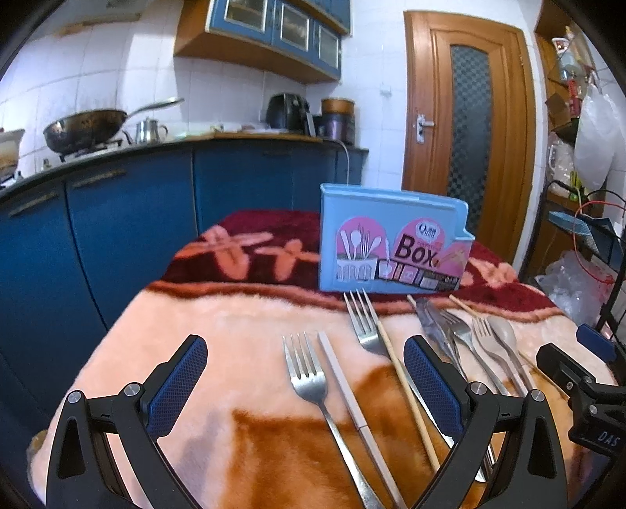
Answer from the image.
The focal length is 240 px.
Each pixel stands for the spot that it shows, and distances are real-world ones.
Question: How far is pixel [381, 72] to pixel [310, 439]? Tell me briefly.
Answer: That's roughly 71.8 inches.

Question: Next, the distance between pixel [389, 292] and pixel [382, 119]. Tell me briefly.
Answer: I get 59.9 inches.

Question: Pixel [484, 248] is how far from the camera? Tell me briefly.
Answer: The camera is 16.2 inches from pixel [484, 248].

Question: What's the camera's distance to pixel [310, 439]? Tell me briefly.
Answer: It's roughly 4.6 inches from the lens.

